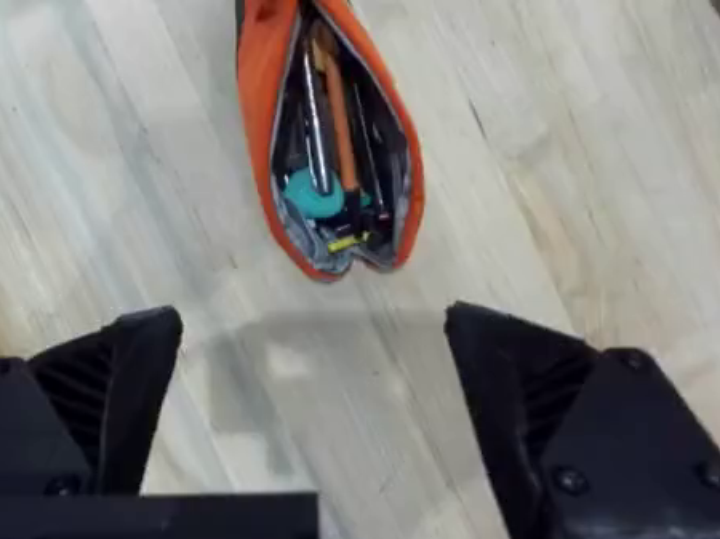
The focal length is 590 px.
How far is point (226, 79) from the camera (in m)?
0.432
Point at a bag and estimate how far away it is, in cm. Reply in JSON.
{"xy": [328, 125], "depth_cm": 39.9}
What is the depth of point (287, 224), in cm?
36.1
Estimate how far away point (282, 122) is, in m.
0.397
